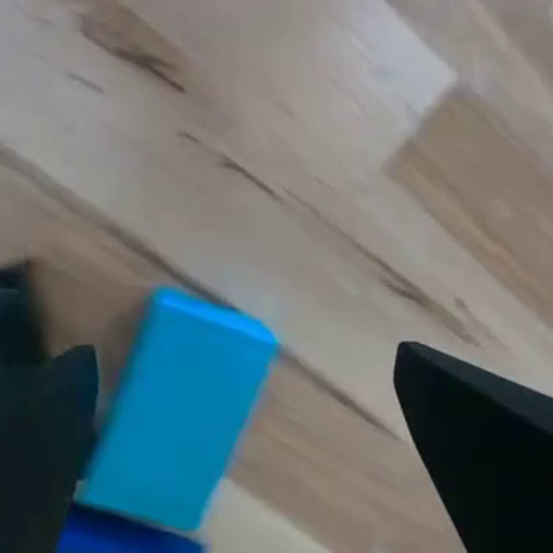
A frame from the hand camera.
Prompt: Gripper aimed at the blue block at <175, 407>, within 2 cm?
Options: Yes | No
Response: No

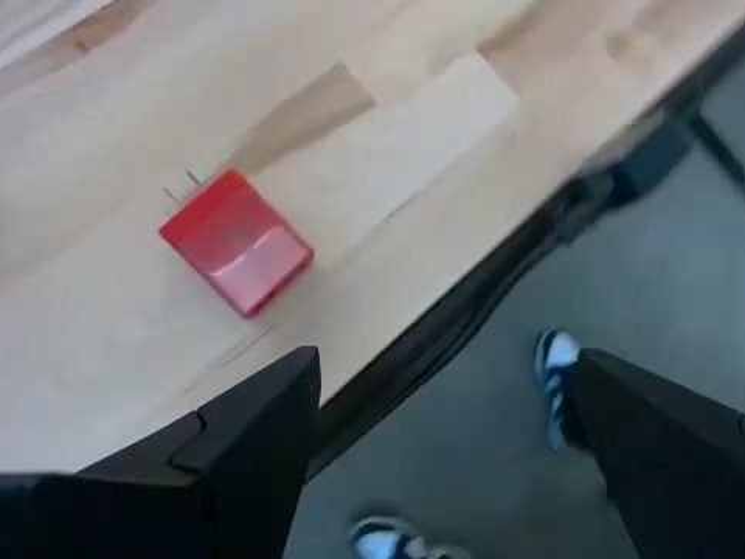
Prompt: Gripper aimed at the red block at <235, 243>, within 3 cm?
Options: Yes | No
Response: No

